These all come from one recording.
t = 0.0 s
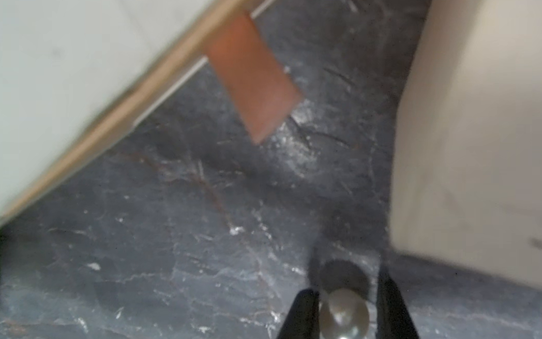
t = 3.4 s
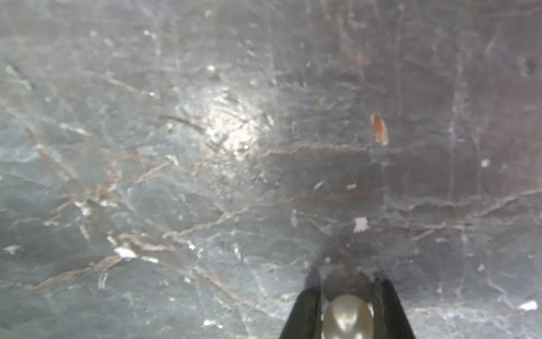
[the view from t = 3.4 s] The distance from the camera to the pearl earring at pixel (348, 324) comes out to 9.6 cm.
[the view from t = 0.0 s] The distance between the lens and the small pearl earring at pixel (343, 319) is 9.7 cm.
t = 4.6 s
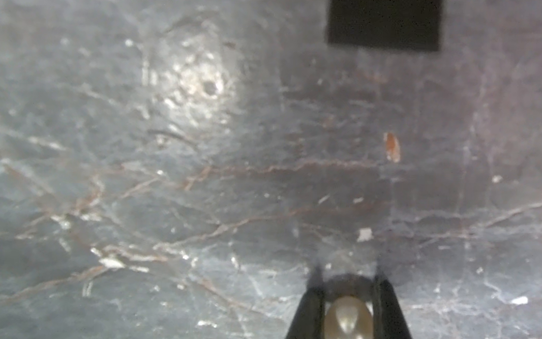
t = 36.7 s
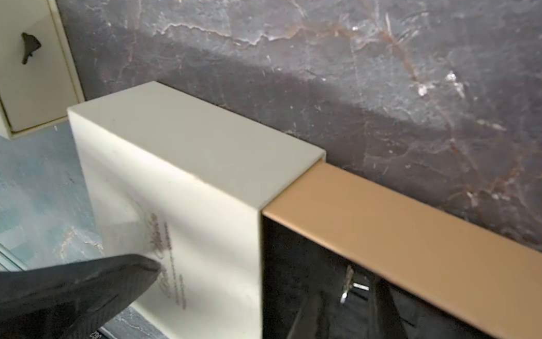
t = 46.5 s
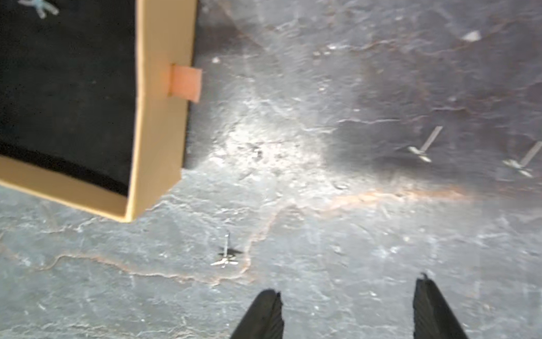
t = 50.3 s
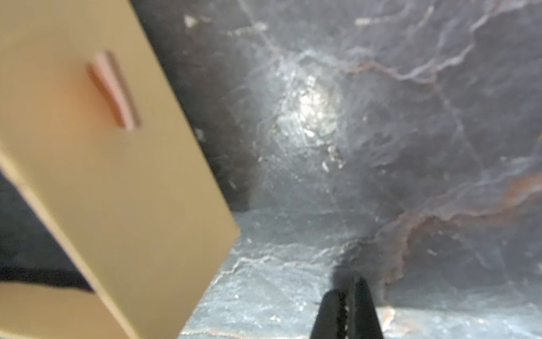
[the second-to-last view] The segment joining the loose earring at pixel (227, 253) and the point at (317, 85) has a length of 8.5 cm.
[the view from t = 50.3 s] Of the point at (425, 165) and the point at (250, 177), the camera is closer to the point at (425, 165).
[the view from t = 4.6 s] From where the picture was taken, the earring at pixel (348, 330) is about 9.6 cm away.
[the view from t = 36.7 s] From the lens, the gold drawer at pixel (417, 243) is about 8.8 cm away.
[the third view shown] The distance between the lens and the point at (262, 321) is 11.3 cm.
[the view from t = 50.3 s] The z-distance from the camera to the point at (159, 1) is 6.8 cm.
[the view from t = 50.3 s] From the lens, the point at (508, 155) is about 5.7 cm away.
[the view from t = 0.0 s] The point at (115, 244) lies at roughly 12.5 cm from the camera.
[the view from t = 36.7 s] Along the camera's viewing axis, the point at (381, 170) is 10.9 cm out.
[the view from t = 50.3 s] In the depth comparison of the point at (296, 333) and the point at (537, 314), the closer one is the point at (537, 314).
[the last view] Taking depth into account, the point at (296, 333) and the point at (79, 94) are 9.7 cm apart.
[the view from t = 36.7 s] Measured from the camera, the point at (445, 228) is 9.2 cm away.
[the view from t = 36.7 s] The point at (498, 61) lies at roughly 7.3 cm from the camera.
